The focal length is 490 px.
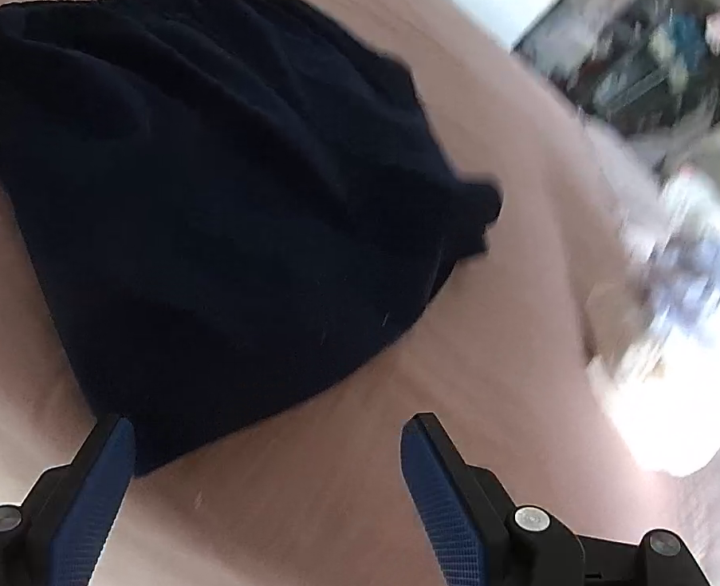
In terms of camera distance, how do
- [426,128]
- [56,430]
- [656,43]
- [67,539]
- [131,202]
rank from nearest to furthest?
1. [67,539]
2. [56,430]
3. [131,202]
4. [426,128]
5. [656,43]

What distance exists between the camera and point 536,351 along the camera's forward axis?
32.2 centimetres

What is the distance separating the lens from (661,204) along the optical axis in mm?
1018

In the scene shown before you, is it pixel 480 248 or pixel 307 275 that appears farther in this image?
pixel 480 248

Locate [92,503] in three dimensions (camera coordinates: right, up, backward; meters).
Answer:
(-0.049, -0.040, -0.077)

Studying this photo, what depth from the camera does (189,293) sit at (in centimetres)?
16.0

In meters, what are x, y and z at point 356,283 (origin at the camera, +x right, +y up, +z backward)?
(-0.002, 0.004, -0.225)

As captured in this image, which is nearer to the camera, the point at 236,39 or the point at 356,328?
the point at 356,328

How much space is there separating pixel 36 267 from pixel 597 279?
527 mm

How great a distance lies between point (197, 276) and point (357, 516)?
0.107 meters

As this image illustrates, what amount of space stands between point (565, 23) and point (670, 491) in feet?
6.452

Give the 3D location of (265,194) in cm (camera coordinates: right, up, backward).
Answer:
(-4.3, 4.5, -21.9)

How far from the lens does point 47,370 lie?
0.127 m

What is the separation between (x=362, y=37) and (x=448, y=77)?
150 mm

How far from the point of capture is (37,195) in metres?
0.140

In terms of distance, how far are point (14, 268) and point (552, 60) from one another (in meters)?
2.233

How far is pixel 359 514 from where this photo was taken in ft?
0.564

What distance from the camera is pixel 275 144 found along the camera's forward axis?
23.3cm

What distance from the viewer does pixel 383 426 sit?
201mm

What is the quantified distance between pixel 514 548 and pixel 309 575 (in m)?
0.102

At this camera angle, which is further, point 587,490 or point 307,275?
point 587,490

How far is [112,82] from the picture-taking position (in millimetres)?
169

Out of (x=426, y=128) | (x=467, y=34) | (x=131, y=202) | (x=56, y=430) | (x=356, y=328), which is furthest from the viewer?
(x=467, y=34)
